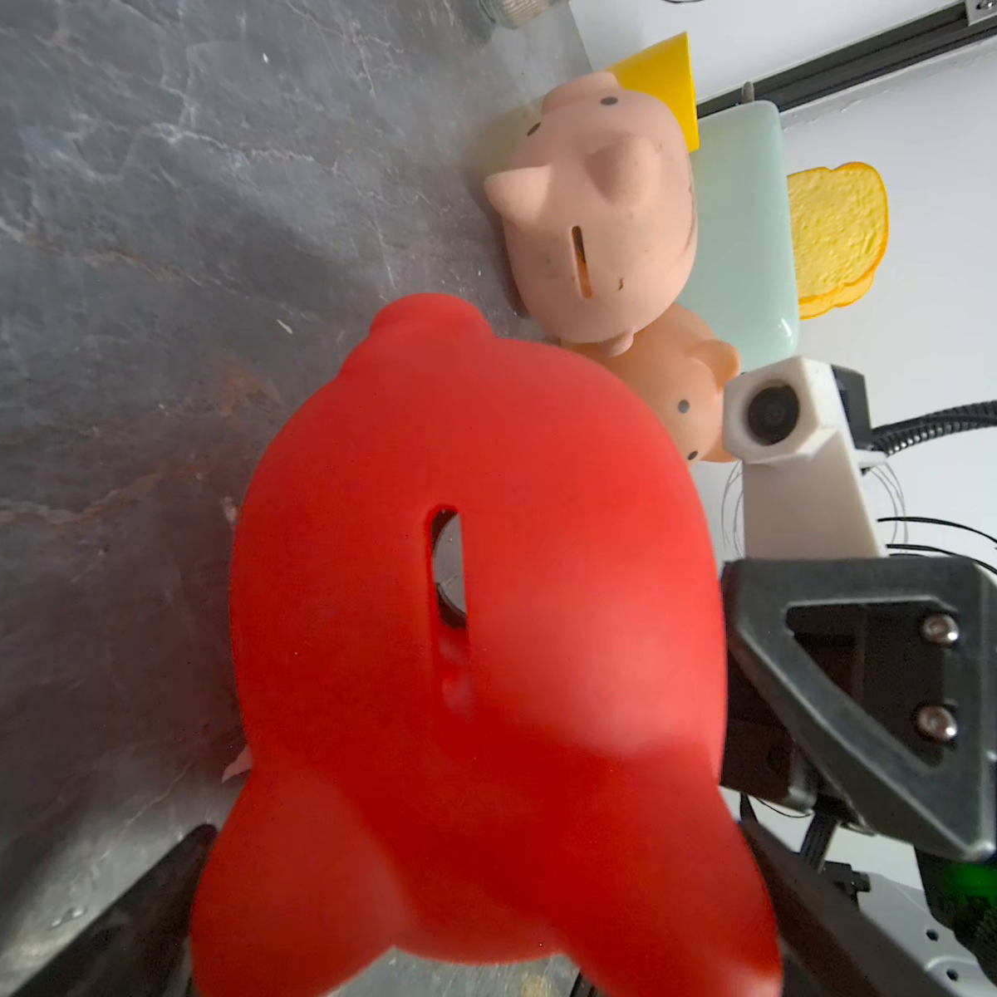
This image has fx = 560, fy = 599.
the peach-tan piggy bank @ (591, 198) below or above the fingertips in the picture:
above
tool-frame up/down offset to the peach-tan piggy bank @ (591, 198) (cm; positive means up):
8.9
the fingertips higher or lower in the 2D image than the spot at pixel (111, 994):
higher
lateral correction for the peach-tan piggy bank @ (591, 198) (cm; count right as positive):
5.5
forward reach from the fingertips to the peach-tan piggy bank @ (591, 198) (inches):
8.9
